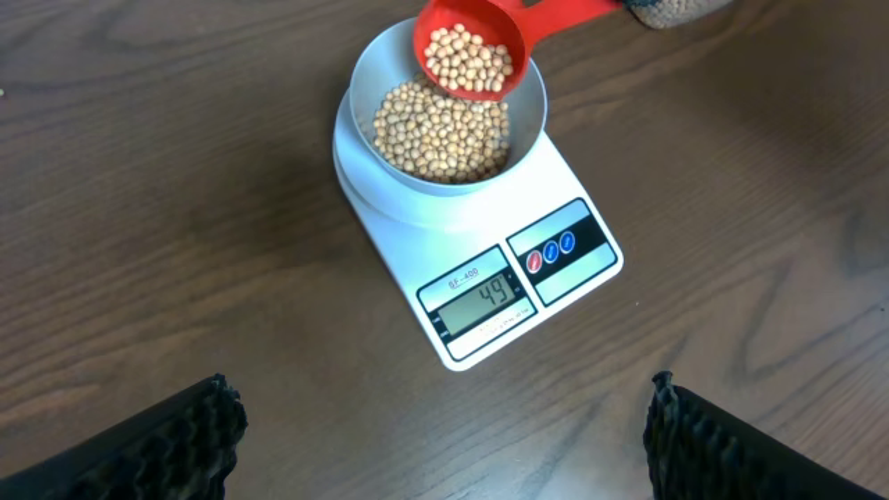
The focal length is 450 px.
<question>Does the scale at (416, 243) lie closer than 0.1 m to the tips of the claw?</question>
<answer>no</answer>
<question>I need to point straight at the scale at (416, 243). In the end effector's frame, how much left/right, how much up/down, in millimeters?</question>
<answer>left 22 mm, down 60 mm</answer>
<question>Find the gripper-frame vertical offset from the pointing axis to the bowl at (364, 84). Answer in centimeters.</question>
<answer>up 4 cm</answer>
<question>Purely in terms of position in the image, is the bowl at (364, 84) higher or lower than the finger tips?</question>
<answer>higher</answer>
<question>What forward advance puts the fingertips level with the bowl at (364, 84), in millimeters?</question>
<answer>approx. 227 mm</answer>
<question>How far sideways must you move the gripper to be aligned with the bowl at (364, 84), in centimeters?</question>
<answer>left 5 cm</answer>
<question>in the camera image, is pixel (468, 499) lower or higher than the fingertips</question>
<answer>lower</answer>
